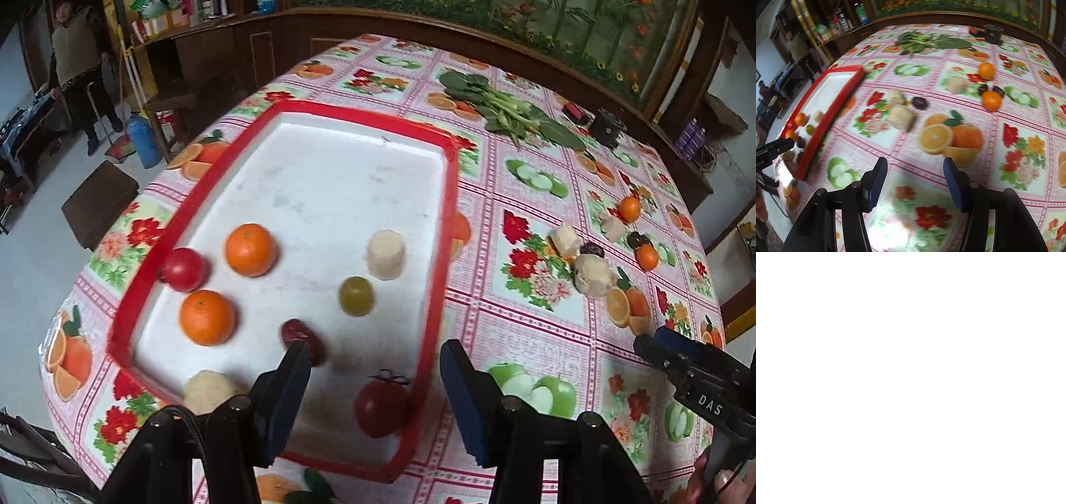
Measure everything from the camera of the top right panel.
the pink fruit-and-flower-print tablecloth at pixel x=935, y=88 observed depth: 21.5cm
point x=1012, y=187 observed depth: 10.8cm
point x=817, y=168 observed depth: 17.9cm
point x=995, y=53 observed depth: 25.6cm
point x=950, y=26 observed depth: 38.5cm
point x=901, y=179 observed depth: 14.9cm
